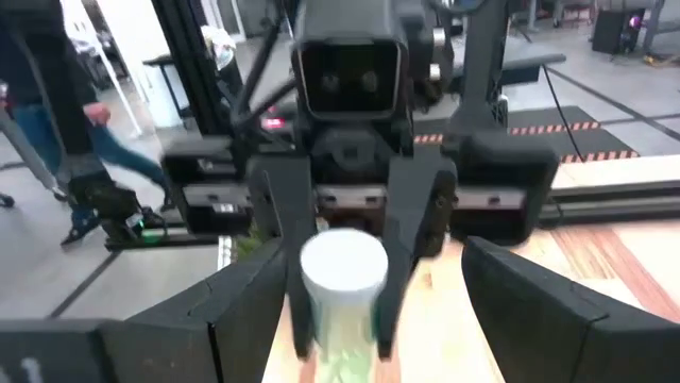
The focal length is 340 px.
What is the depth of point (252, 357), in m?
0.076
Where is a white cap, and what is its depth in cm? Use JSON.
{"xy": [343, 255], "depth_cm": 10.3}
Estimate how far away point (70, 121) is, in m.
0.516
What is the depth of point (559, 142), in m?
2.413
